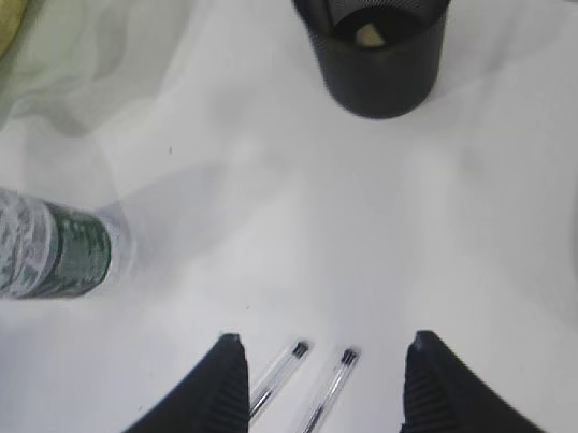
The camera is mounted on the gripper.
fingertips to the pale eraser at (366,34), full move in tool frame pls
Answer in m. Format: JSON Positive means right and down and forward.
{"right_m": 0.035, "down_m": -0.051, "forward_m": 0.278}
